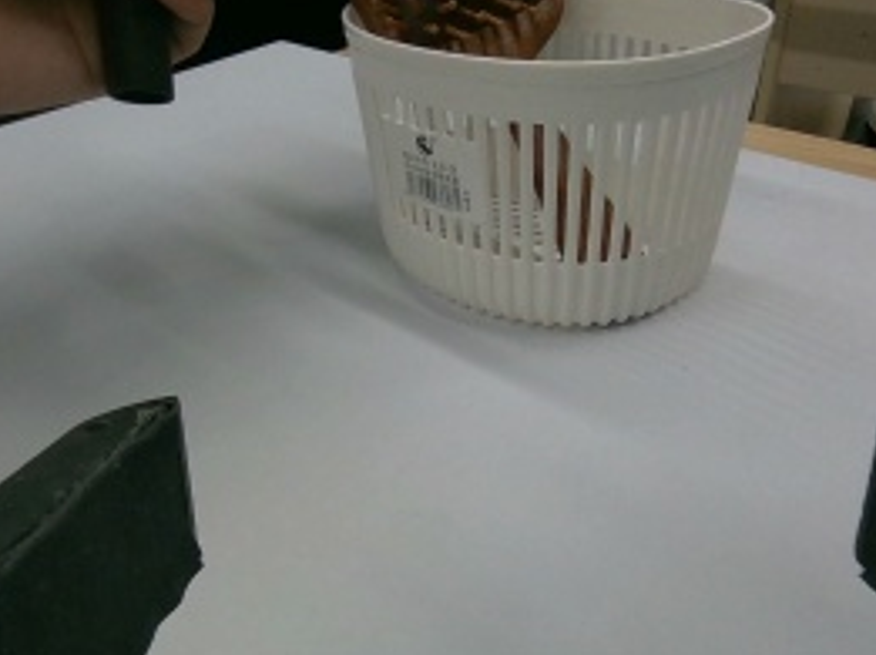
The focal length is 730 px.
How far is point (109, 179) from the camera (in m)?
0.423
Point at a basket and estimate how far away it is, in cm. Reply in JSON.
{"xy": [555, 193], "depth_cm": 24.7}
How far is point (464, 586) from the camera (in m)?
0.195
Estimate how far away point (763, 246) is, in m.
0.328
